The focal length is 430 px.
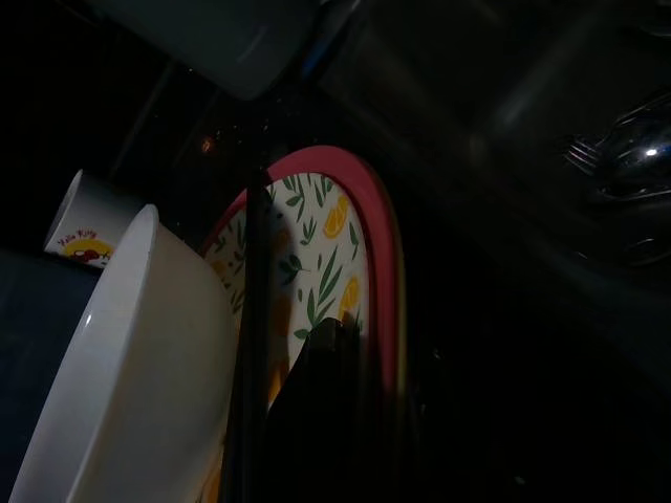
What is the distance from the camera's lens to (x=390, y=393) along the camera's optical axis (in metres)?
0.074

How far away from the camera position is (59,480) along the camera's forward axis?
0.173m

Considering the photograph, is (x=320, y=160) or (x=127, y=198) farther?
(x=127, y=198)

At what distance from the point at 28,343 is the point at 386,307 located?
1.347 feet

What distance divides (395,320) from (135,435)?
0.072 metres

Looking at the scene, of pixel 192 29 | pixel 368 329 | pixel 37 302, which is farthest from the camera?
pixel 37 302

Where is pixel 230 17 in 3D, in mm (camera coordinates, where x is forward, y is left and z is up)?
(292, 77, 163)

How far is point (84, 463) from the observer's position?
0.307ft

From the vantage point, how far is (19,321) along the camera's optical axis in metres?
0.374

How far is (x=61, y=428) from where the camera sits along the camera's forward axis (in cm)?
19.1

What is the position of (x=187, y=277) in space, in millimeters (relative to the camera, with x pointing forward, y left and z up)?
(137, 50, -8)

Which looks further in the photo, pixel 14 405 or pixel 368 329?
pixel 14 405

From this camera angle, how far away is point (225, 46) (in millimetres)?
302

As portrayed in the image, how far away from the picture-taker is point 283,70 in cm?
32.7

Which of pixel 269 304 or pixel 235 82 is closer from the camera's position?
pixel 269 304

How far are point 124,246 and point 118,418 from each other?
12.4 cm

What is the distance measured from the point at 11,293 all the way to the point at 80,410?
0.256 meters

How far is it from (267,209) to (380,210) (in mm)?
81

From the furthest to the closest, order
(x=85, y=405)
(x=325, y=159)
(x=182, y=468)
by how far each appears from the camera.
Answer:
(x=85, y=405) → (x=325, y=159) → (x=182, y=468)

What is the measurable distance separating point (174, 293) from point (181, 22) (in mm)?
238

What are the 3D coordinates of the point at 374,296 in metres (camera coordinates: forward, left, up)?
(0.093, -0.007, -0.010)

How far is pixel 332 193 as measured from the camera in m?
0.137

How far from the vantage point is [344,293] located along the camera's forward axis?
113 mm
